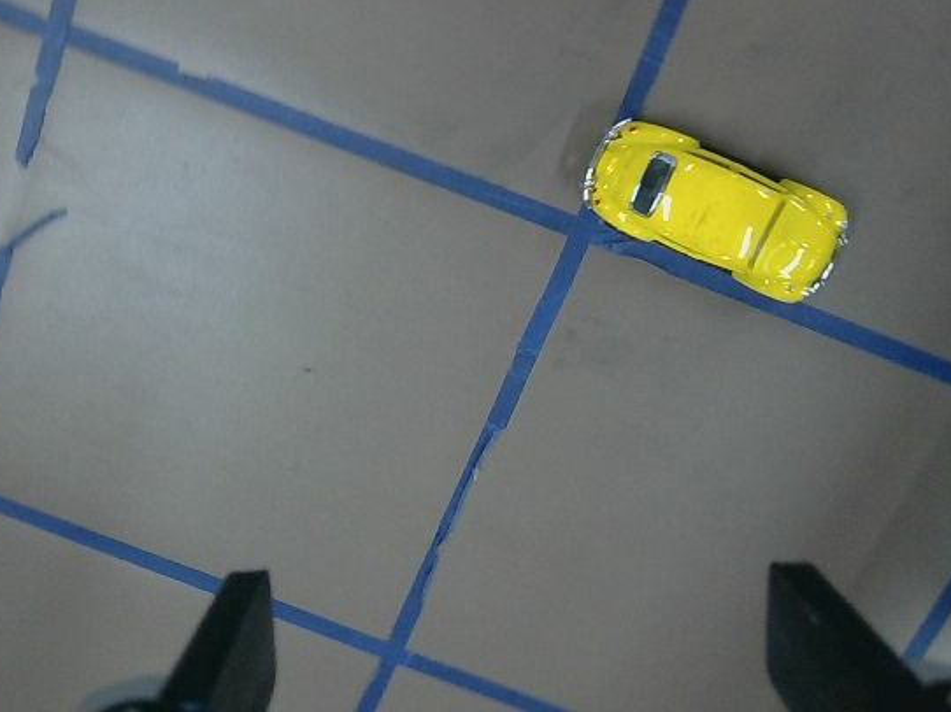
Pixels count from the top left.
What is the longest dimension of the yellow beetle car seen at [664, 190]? Approximately 4.2 inches.
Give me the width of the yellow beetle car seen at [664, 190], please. Approximately 1.6 inches.
